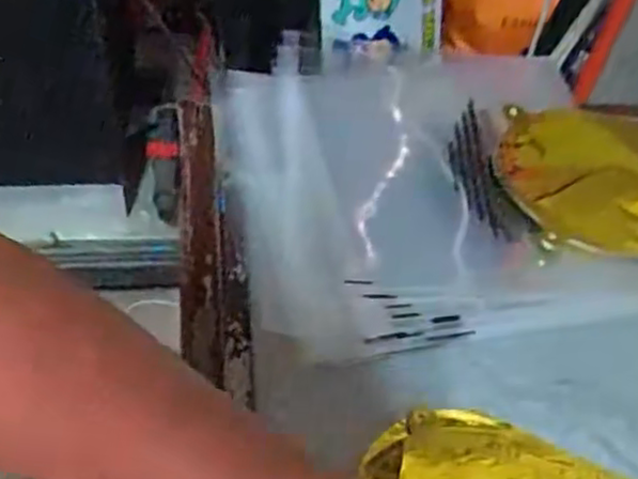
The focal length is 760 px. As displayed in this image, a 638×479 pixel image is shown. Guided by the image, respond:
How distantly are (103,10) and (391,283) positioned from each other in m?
0.73

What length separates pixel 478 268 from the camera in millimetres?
444

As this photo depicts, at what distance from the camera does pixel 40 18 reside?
988 millimetres

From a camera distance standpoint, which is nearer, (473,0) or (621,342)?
(621,342)

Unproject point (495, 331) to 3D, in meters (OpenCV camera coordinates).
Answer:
(0.096, 0.050, 0.412)

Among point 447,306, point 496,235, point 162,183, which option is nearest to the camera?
point 447,306

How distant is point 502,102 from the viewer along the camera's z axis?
534 mm

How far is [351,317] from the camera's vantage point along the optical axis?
1.327 feet

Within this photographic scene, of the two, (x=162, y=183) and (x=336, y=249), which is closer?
(x=336, y=249)

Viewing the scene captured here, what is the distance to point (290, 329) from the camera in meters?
0.40

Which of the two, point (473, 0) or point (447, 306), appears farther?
point (473, 0)

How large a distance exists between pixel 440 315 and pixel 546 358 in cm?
6.0

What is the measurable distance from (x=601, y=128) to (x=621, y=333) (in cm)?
16.9

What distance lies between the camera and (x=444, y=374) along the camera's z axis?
39.1cm

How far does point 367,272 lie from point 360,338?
4.2cm

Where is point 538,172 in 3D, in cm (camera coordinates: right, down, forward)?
(14.1, -4.3, 49.0)

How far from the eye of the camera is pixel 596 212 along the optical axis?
1.572 feet

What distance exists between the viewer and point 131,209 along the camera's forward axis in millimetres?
1235

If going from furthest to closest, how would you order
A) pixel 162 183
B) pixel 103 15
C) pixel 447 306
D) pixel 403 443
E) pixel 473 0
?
pixel 473 0, pixel 162 183, pixel 103 15, pixel 447 306, pixel 403 443

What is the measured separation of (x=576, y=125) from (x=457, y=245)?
5.55 inches

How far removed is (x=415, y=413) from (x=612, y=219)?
0.20 metres

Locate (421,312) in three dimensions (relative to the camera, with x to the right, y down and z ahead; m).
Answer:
(0.056, 0.040, 0.411)

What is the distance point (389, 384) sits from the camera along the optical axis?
0.39m
